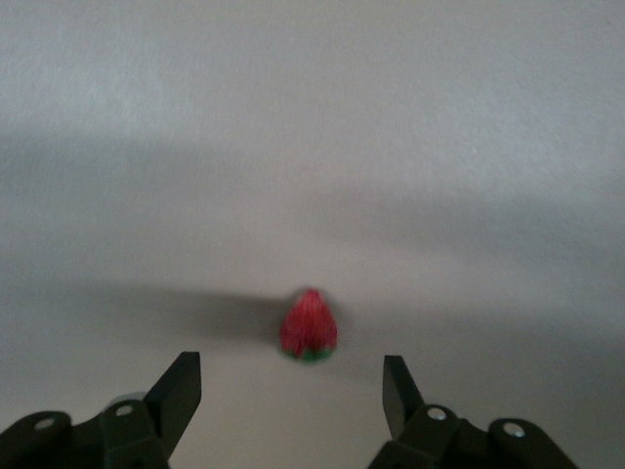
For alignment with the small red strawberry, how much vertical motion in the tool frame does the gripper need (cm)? 1.0 centimeters up.
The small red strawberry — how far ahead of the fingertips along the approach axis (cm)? Roughly 4.4 centimeters.
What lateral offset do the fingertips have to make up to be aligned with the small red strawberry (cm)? 0.7 centimeters right.
